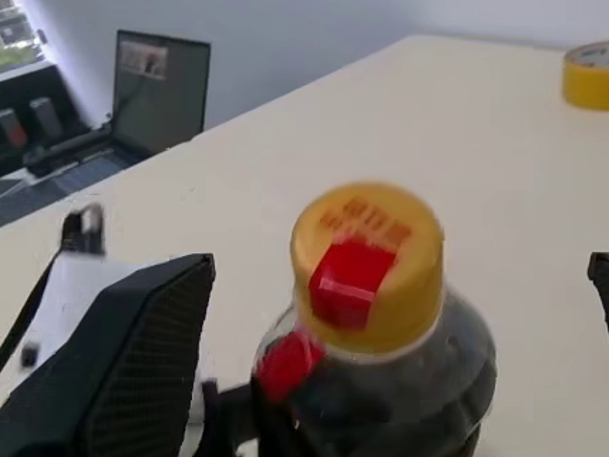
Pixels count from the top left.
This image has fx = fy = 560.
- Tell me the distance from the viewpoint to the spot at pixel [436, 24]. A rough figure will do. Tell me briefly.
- Roughly 79 centimetres from the viewpoint.
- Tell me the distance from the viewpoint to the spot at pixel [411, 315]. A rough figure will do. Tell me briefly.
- Roughly 11 centimetres from the viewpoint.
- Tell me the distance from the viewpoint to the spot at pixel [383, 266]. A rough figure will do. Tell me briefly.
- Roughly 10 centimetres from the viewpoint.
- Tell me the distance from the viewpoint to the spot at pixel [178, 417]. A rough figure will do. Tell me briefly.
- Roughly 9 centimetres from the viewpoint.
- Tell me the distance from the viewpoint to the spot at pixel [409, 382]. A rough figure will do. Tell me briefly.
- Roughly 12 centimetres from the viewpoint.
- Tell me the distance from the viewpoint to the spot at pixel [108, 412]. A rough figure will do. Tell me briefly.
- Roughly 6 centimetres from the viewpoint.
